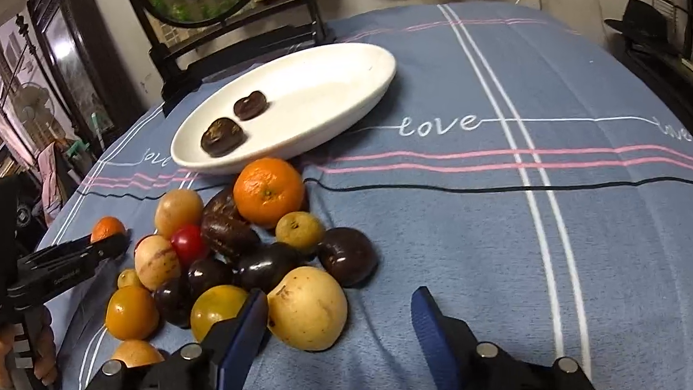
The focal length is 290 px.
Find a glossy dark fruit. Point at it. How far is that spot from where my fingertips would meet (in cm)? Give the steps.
Where the fingertips would meet: at (343, 299), depth ~ 12.9 cm
Glossy dark fruit: at (348, 256), depth ~ 14.2 cm
Ahead = object depth - fingertip depth = 14.2 - 12.9 = 1.3 cm
Right of the fingertips ~ 0.2 cm
Down from the fingertips ~ -1.8 cm
Straight-line distance = sqrt(ahead**2 + right**2 + down**2) = sqrt(1.3**2 + 0.2**2 + (-1.8)**2) = 2.2 cm
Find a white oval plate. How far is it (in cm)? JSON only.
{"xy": [319, 90], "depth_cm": 31.5}
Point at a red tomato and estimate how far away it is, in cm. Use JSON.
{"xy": [186, 241], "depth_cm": 18.2}
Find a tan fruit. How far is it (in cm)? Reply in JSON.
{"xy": [157, 263], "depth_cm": 16.0}
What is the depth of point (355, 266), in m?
0.14
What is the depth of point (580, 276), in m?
0.11
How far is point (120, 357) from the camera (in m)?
0.12
